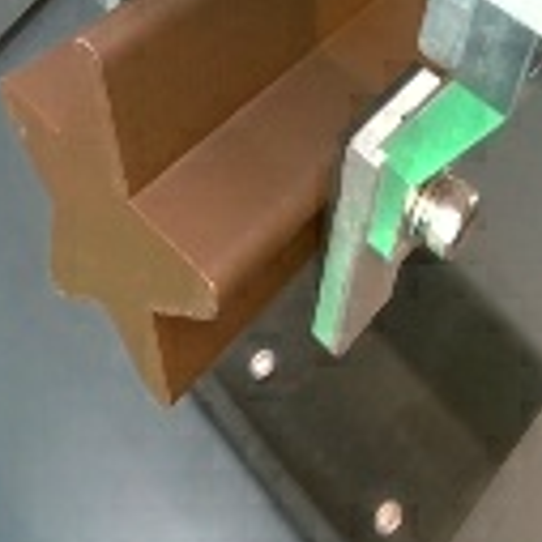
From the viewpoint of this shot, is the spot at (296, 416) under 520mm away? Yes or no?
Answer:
yes
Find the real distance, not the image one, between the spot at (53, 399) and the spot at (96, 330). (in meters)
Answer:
~0.034m
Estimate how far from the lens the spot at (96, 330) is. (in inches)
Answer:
~13.2in
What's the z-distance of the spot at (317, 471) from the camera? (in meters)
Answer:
~0.296m
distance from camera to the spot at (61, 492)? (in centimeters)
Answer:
~30.9cm
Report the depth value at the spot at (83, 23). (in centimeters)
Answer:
~40.2cm
